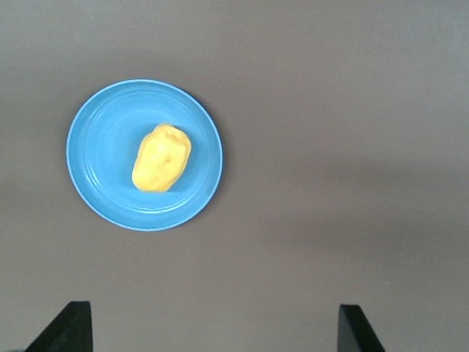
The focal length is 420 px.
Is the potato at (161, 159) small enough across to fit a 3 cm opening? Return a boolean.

False

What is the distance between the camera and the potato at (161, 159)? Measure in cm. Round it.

Depth: 50 cm.

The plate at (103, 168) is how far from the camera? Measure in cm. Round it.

It's 55 cm away.

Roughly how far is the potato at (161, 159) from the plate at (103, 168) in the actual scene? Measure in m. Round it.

Straight line: 0.10 m.

